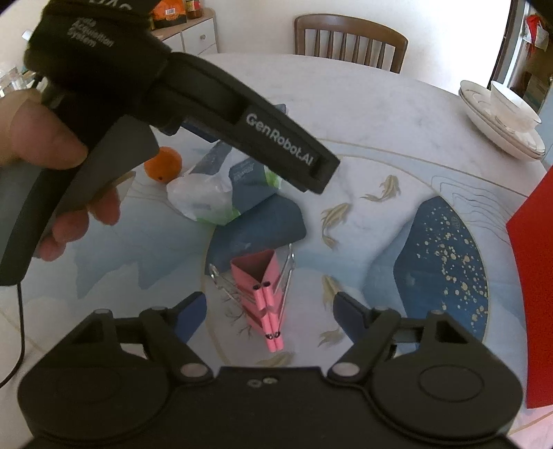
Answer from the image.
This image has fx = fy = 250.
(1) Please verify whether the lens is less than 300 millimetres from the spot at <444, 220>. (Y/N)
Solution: Y
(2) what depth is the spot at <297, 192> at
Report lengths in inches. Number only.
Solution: 8
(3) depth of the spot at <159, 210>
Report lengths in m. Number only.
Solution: 0.21
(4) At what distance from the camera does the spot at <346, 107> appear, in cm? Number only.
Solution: 29
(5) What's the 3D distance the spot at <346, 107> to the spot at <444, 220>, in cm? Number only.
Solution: 19
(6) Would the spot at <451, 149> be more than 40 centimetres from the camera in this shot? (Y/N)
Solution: N
